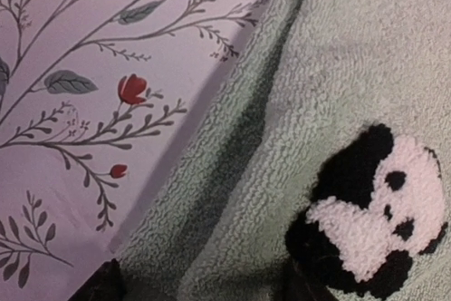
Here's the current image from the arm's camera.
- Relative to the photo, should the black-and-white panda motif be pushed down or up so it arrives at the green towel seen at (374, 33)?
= up
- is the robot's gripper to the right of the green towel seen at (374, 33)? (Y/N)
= N.
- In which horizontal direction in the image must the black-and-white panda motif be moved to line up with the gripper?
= left
